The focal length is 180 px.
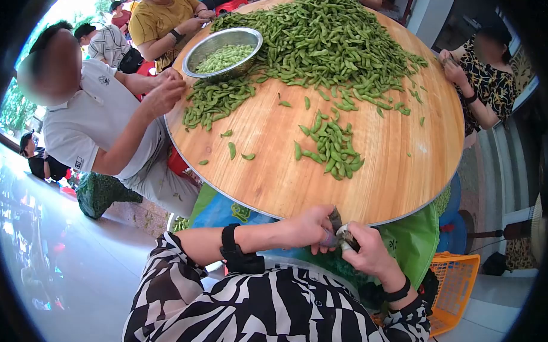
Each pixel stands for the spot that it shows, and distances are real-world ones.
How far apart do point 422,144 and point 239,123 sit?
482 mm

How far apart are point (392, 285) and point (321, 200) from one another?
22.8 centimetres

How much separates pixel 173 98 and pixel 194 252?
379 millimetres

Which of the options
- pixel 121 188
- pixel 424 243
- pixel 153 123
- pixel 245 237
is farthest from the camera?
pixel 121 188

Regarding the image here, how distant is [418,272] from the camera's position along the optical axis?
0.30 metres

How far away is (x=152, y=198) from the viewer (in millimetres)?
608

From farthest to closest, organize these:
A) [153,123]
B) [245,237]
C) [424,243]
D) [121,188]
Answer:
1. [121,188]
2. [153,123]
3. [424,243]
4. [245,237]

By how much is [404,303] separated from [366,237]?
0.18 metres

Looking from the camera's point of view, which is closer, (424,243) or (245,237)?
(245,237)

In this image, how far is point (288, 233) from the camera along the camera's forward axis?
262mm

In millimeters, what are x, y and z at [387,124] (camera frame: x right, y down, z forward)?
(292, -122, 396)

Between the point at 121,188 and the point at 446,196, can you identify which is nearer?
the point at 446,196

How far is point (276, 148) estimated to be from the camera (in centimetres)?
40.5

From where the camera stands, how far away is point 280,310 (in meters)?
0.17

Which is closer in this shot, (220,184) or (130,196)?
(220,184)

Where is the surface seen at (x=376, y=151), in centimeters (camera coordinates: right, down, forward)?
(23.8, -4.6, 38.0)

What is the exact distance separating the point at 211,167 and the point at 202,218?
17.0 cm

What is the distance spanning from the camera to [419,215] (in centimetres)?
37.3

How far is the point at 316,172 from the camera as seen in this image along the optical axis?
381 millimetres

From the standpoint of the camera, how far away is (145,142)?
0.58 metres

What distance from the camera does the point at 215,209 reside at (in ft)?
1.60

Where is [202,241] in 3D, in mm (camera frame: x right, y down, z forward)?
(-117, 113, 267)

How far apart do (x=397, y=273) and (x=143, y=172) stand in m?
0.86
